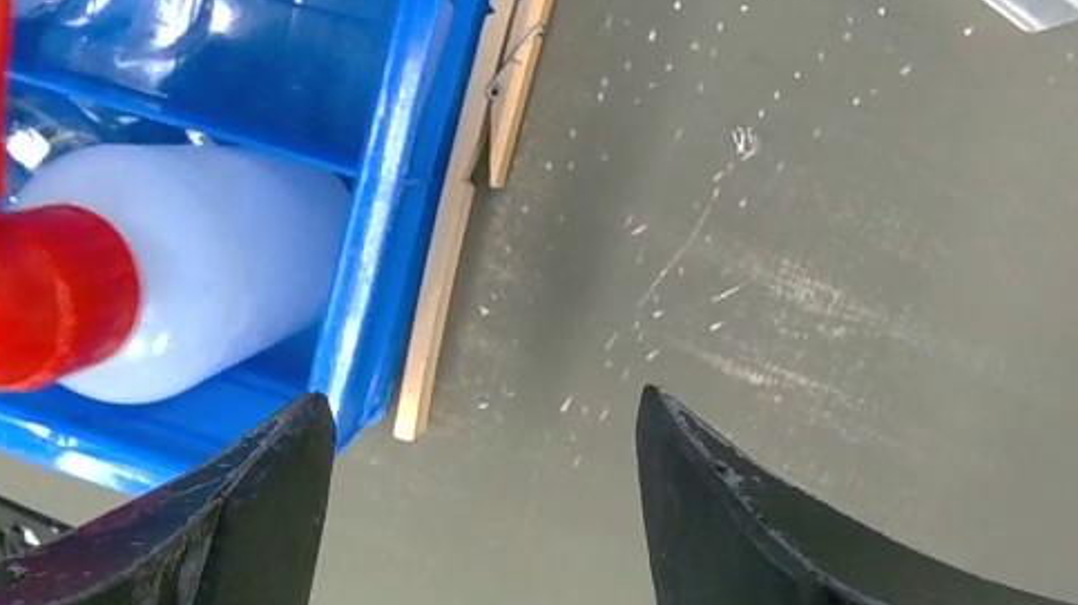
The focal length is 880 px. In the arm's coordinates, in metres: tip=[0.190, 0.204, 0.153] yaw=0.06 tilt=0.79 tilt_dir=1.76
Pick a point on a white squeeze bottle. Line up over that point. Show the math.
White squeeze bottle: at (146, 264)
Where the gripper would land: (546, 316)
Offset right in the image ≈ -0.074 m
Offset up in the image ≈ 0.023 m
Image right, in the arm's axes = (cos(yaw), sin(yaw)) = (cos(0.06), sin(0.06)) = (0.998, 0.060)
Image up, in the arm's axes = (-sin(yaw), cos(yaw)) = (-0.060, 0.998)
Move = offset right × image right + offset up × image up = -0.074 × (0.998, 0.060) + 0.023 × (-0.060, 0.998) = (-0.075, 0.019) m
Goal = tip + move = (0.190, 0.204) + (-0.075, 0.019) = (0.115, 0.223) m
Length of the move = √((-0.075)² + 0.019²) = 0.077 m
Lined up to begin with (within 0.02 m)? 0.077 ≥ 0.02, so no
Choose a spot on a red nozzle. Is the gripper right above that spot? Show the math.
Red nozzle: at (23, 298)
Where the gripper would land: (546, 316)
Offset right in the image ≈ -0.080 m
Offset up in the image ≈ 0.019 m
Image right, in the arm's axes = (cos(yaw), sin(yaw)) = (cos(0.06), sin(0.06)) = (0.998, 0.060)
Image up, in the arm's axes = (-sin(yaw), cos(yaw)) = (-0.060, 0.998)
Move = offset right × image right + offset up × image up = -0.080 × (0.998, 0.060) + 0.019 × (-0.060, 0.998) = (-0.081, 0.014) m
Goal = tip + move = (0.190, 0.204) + (-0.081, 0.014) = (0.109, 0.218) m
Length of the move = √((-0.081)² + 0.014²) = 0.082 m
Lined up (within 0.02 m)? 0.082 ≥ 0.02, so no
